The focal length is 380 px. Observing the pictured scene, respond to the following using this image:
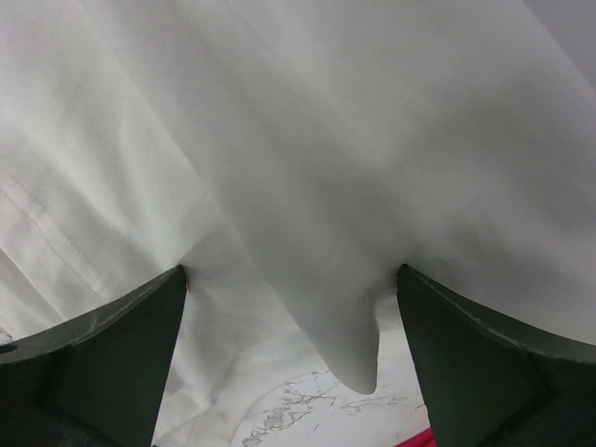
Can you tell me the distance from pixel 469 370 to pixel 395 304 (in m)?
0.075

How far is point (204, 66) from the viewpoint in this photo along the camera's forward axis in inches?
4.61

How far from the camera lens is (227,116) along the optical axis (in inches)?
4.89

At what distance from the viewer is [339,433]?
230 millimetres

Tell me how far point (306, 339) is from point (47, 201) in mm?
126

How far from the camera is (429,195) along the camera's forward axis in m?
0.131

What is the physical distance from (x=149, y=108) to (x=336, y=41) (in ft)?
0.214

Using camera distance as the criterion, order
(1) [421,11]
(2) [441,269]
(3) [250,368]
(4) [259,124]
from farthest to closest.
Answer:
1. (3) [250,368]
2. (2) [441,269]
3. (4) [259,124]
4. (1) [421,11]

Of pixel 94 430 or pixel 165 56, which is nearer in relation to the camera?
pixel 94 430

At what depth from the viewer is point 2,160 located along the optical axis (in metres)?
0.137

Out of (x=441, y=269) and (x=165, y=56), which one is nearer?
(x=165, y=56)

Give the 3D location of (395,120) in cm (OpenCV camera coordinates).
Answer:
(3.1, -3.3, 12.0)

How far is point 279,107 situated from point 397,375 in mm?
147

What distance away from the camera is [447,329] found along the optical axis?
102mm

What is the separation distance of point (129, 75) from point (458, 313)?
122mm

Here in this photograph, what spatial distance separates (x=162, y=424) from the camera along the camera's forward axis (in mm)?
221

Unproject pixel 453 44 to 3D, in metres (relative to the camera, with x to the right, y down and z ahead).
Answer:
(0.045, -0.051, 0.108)

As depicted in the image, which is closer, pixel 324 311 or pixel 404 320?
pixel 404 320

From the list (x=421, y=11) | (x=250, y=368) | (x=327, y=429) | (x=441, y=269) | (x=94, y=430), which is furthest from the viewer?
(x=327, y=429)

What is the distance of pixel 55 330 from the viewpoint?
8.7 centimetres

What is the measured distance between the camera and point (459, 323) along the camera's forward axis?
0.095 metres

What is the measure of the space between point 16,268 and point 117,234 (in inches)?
2.02

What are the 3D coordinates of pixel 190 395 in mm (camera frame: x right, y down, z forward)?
(-56, 90, 195)
